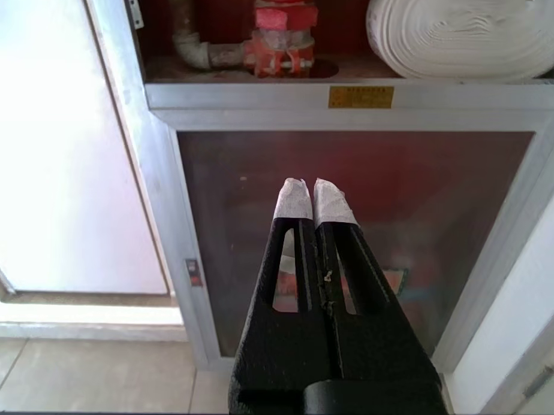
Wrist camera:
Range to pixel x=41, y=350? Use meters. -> 1.346m
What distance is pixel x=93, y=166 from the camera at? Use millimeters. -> 967mm
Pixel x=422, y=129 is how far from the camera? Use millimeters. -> 632mm
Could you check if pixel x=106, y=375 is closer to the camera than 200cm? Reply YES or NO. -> YES
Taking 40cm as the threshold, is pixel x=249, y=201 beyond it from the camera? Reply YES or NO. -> YES
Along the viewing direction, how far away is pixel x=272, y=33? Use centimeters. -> 60.2cm
